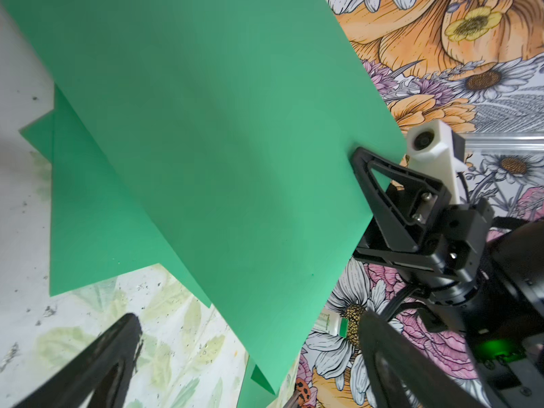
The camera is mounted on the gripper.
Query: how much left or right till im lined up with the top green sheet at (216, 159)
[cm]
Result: left: 2.2
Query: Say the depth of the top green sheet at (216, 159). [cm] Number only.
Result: 13.6
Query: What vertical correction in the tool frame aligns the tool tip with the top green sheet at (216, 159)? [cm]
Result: up: 4.5
